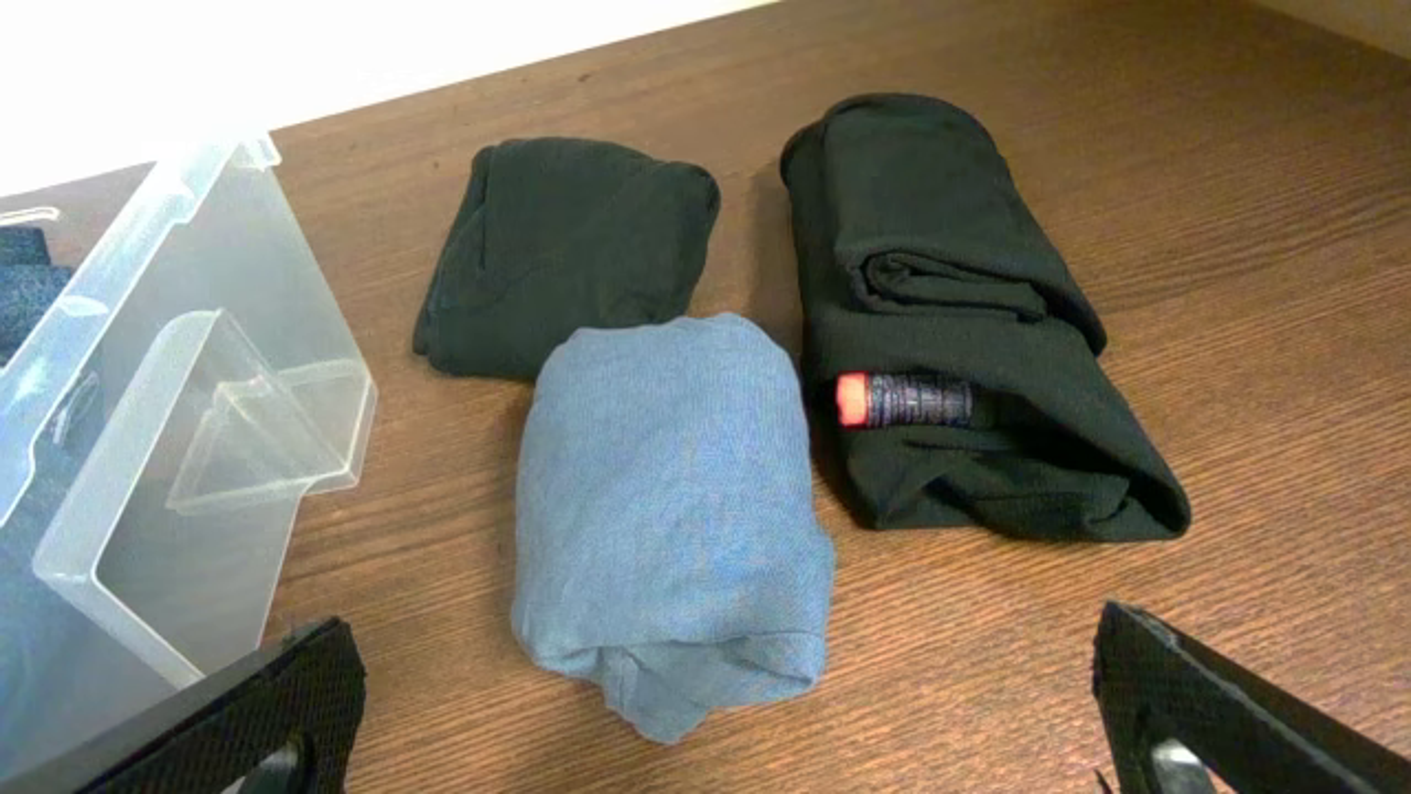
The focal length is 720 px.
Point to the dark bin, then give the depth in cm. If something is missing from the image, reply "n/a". n/a
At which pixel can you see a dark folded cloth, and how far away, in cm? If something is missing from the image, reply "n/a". (561, 252), 29.8 centimeters
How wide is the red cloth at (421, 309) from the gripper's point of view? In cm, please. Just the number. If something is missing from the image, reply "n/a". n/a
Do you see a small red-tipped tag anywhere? Yes
